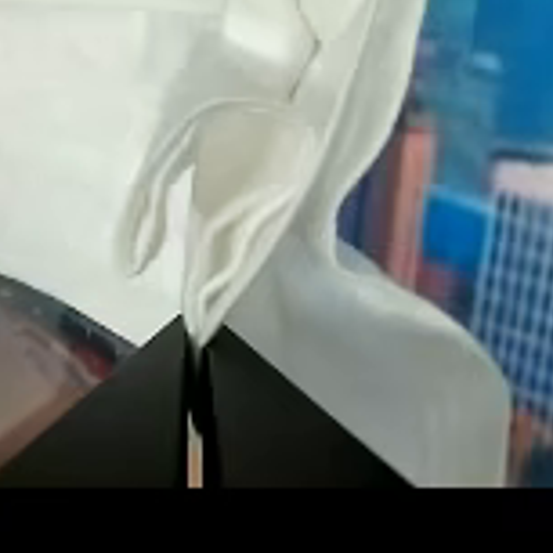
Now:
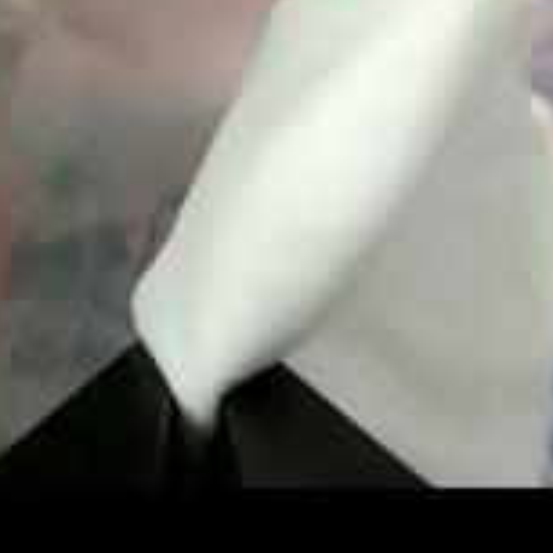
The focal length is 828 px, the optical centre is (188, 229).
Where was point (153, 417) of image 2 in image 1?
on the gripper
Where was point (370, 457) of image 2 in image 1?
on the gripper
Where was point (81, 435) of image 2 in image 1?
on the gripper
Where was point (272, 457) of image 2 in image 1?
on the gripper
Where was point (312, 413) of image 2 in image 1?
on the gripper
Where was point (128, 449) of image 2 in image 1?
on the gripper
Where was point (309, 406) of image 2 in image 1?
on the gripper
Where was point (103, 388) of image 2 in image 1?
on the gripper
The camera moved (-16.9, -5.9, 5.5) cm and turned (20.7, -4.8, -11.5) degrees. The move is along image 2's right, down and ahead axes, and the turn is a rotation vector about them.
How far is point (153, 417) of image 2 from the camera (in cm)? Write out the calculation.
In image 1: it moves with the camera, so can't triangulate
Depth ≈ 14.6 cm
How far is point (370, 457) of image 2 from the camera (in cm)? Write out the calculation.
In image 1: it moves with the camera, so can't triangulate
Depth ≈ 13.1 cm
